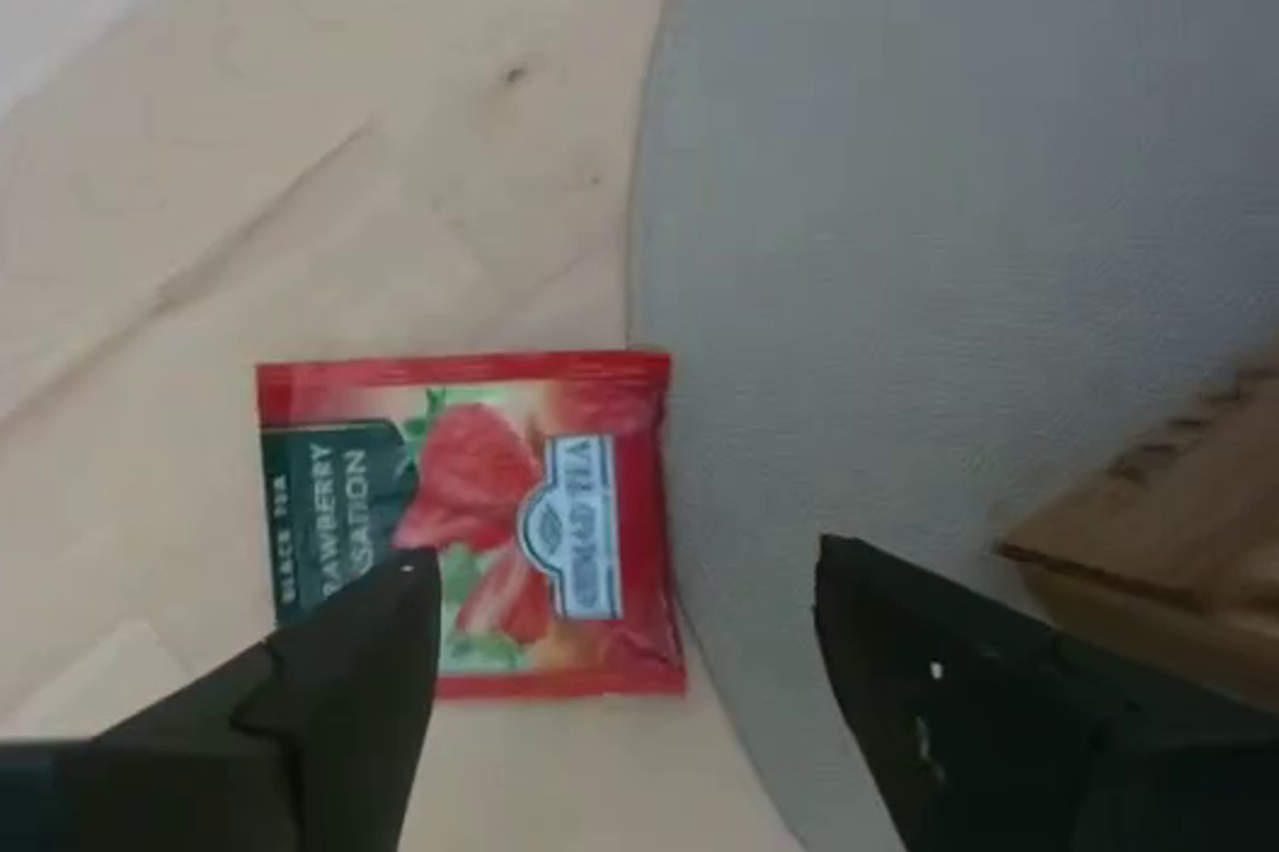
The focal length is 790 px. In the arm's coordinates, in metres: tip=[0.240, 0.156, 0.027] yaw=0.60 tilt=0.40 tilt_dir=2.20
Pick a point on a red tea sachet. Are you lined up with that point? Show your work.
Red tea sachet: at (468, 521)
Where the gripper would land: (610, 542)
Error right in the picture ≈ -0.024 m
Error up in the picture ≈ 0.003 m
Picture right, in the arm's axes = (cos(yaw), sin(yaw)) = (cos(0.60), sin(0.60)) = (0.825, 0.565)
Picture up, in the arm's axes = (-sin(yaw), cos(yaw)) = (-0.565, 0.825)
Move = error right · picture right + error up · picture up = -0.024 · (0.825, 0.565) + 0.003 · (-0.565, 0.825) = (-0.021, -0.011) m
Goal = tip + move = (0.240, 0.156) + (-0.021, -0.011) = (0.219, 0.145) m
Distance to move = √((-0.021)² + (-0.011)²) = 0.024 m
Lined up (within 0.02 m)? 0.024 ≥ 0.02, so no
